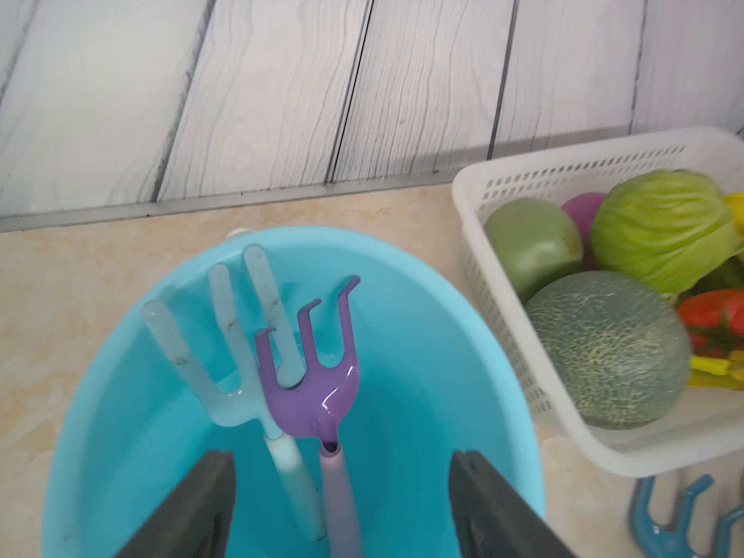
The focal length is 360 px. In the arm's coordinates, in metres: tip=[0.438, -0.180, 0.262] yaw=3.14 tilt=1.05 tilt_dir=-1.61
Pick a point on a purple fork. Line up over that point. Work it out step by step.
Purple fork: at (309, 407)
Where the gripper would land: (310, 485)
Gap right in the image: about -0.003 m
Gap up in the image: about 0.026 m
Image right, in the arm's axes = (cos(yaw), sin(yaw)) = (cos(3.14), sin(3.14)) = (-1.000, 0.002)
Image up, in the arm's axes = (-sin(yaw), cos(yaw)) = (-0.002, -1.000)
Move = gap right * image right + gap up * image up = -0.003 * (-1.000, 0.002) + 0.026 * (-0.002, -1.000) = (0.003, -0.026) m
Target = tip + move = (0.438, -0.180) + (0.003, -0.026) = (0.441, -0.206) m
Distance to move = sqrt(0.003^2 + (-0.026)^2) = 0.026 m
Lined up before moving (within 0.02 m)? 0.026 >= 0.02, so no
